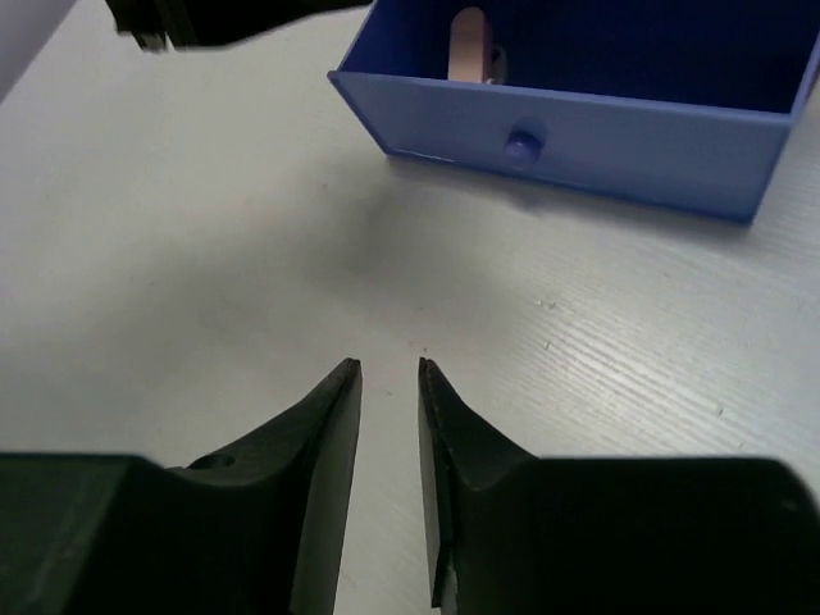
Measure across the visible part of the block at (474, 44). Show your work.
Physical span ~ 2.4 cm
Edges: (450, 43), (491, 46)
Apparent span = sqrt((491 - 450)**2 + (46 - 43)**2) = 41 px
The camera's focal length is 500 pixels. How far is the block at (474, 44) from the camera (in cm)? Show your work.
Depth = focal length * physical span / apparent span = 500 * 2.4 / 41 = 29.3 cm
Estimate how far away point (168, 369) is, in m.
0.363
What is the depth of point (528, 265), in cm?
27.9
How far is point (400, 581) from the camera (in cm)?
24.9
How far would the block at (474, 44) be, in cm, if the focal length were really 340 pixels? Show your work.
Depth = focal length * physical span / apparent span = 340 * 2.4 / 41 = 19.9 cm
